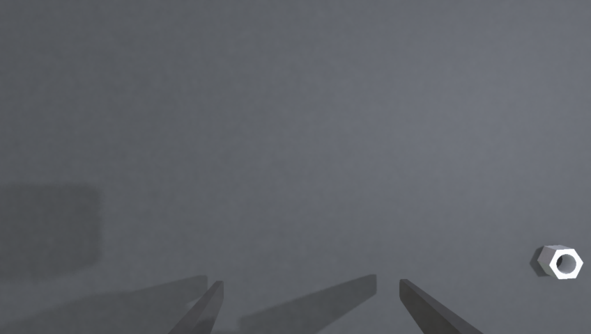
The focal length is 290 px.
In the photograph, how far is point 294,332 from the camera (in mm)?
135

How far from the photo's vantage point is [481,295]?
0.14 meters

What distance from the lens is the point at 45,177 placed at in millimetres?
135

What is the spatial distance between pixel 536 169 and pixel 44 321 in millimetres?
240

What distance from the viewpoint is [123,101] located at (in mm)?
135

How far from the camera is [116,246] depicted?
13.5 centimetres

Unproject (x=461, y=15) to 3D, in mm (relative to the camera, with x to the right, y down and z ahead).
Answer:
(77, -70, 135)

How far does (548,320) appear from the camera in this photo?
0.443ft

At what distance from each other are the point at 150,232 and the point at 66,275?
4.4cm

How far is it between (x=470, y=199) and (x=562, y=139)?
51mm

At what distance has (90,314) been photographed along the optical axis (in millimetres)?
135

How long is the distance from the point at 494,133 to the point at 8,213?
0.753ft

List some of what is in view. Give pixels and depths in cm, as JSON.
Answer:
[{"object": "nut", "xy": [566, 265], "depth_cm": 13.2}]

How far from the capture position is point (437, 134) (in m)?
0.14

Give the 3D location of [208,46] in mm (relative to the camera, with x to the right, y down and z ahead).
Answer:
(-41, -56, 135)
